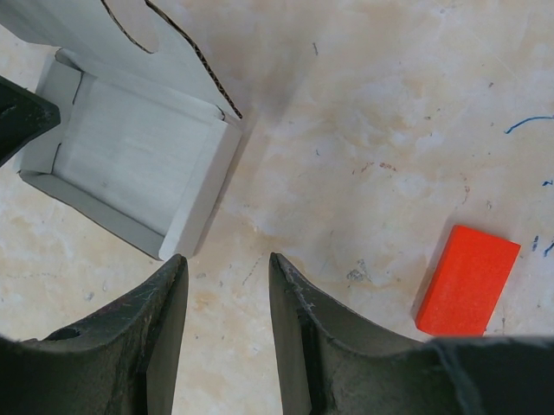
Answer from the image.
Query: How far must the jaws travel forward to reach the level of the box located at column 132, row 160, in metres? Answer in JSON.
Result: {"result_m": 0.095}
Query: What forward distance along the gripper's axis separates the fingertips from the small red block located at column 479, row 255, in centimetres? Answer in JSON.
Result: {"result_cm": 0.6}
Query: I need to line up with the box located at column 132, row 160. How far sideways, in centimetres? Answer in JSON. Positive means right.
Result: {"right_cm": -6.3}
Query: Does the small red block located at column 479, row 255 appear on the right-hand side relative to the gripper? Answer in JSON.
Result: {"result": true}
